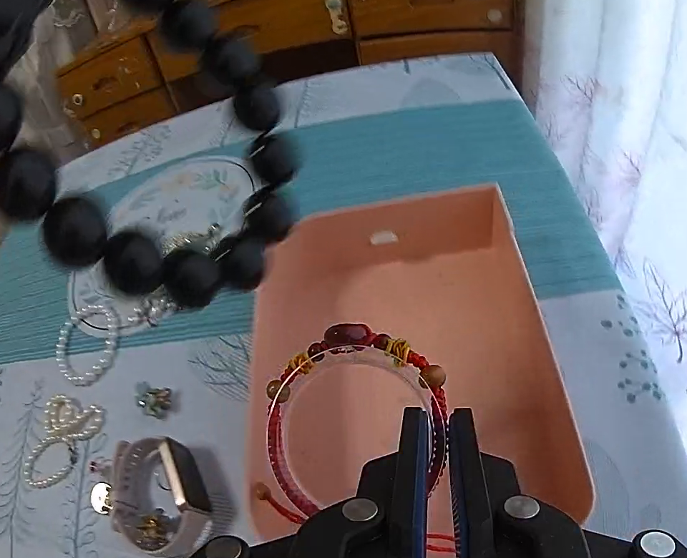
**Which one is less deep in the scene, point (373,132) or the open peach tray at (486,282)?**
Between point (373,132) and the open peach tray at (486,282), the one that comes first in depth is the open peach tray at (486,282).

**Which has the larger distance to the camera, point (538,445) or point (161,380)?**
Of point (538,445) and point (161,380), the more distant from the viewpoint is point (161,380).

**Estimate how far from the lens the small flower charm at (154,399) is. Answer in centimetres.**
As far as I can tell, the small flower charm at (154,399) is 24.1 centimeters from the camera.

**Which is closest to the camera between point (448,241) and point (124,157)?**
The nearer to the camera, of point (448,241) and point (124,157), is point (448,241).

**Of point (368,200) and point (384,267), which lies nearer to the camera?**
Weighing point (368,200) against point (384,267) for camera distance, the nearer is point (384,267).

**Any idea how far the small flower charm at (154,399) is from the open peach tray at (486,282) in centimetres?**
The 3D distance between the small flower charm at (154,399) and the open peach tray at (486,282) comes to 20.9 centimeters.

